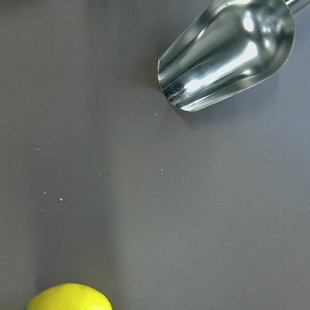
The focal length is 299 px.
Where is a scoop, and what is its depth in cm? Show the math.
Location: (226, 54)
Edge pixels: (203, 12), (266, 78)
Apparent size = √((266 - 203)² + (78 - 12)²) = 91 px
Real size ≈ 9.5 cm
Distance = focal length · real size / apparent size = 299 · 9.5 / 91 = 31.2 cm
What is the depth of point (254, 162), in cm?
34.5
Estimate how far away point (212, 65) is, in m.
0.317
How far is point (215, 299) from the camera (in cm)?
34.5
